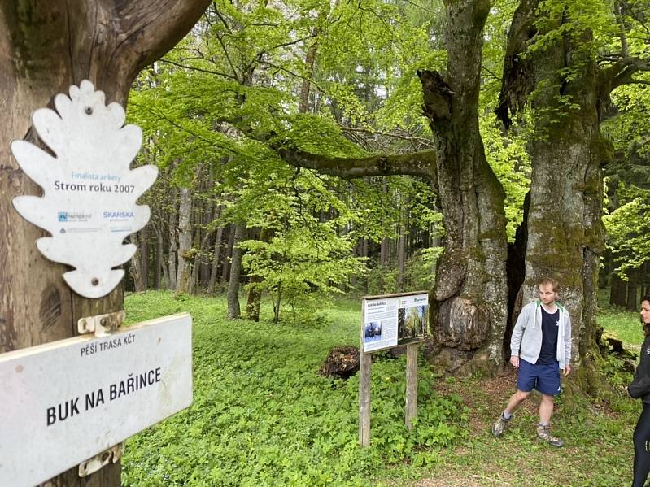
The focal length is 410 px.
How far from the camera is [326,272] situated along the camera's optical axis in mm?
11156

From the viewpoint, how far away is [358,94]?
19654mm

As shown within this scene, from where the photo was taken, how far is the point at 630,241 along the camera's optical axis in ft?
41.6

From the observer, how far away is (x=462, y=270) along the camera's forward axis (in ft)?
20.7

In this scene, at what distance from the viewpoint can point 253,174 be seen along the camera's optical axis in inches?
325

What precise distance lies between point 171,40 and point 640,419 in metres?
4.73

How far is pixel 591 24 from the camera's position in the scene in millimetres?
4243

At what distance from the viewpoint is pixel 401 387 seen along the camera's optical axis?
5429 mm

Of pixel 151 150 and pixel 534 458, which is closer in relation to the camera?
pixel 534 458

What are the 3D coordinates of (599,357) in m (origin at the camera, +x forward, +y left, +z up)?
(6.41, -4.33, -1.80)

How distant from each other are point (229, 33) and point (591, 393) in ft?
24.4

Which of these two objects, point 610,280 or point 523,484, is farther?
point 610,280

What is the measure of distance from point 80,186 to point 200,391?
5626mm

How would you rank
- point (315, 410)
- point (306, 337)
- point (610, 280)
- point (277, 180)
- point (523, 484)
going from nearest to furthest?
point (523, 484)
point (315, 410)
point (277, 180)
point (306, 337)
point (610, 280)

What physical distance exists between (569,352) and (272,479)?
3479 mm

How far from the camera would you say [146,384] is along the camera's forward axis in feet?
4.89

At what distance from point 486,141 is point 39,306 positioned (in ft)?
33.0

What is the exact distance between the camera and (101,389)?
1338 millimetres

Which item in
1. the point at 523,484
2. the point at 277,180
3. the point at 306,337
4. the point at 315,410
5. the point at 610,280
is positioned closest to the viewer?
the point at 523,484

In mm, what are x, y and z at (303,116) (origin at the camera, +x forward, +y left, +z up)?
(6637, 358, 2071)

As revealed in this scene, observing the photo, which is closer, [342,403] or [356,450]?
[356,450]

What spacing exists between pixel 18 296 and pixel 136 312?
13320 mm

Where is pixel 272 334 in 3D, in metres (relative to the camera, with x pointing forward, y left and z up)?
(10.39, 1.33, -2.33)
